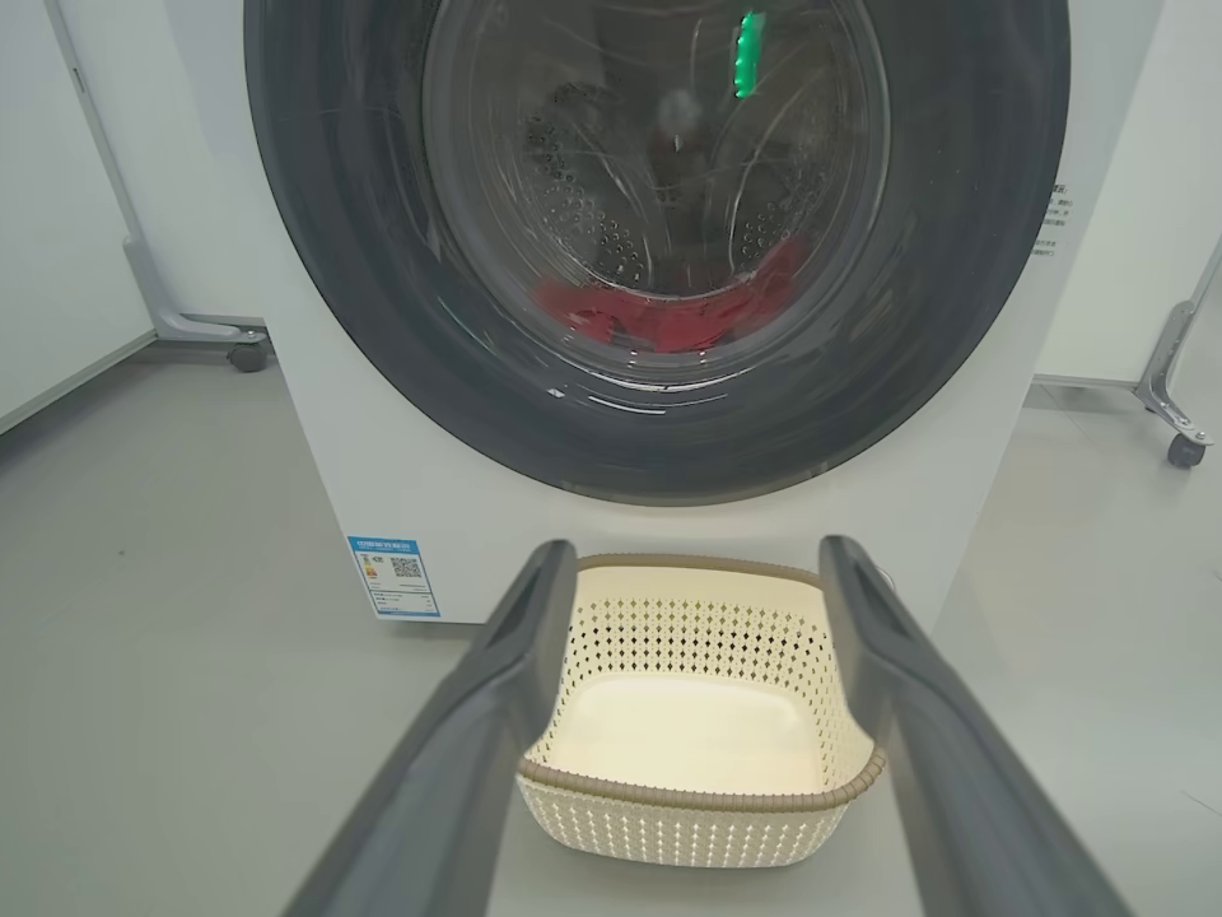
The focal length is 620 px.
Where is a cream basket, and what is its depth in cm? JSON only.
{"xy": [700, 766], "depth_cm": 53.1}
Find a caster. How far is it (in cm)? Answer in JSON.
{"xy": [1186, 450], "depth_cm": 101.8}
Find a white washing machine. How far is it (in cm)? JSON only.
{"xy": [654, 240], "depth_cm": 47.1}
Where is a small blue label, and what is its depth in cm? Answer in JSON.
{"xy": [388, 558], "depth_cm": 60.1}
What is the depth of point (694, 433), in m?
0.47
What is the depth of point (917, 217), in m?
0.40
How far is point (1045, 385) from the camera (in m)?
1.26
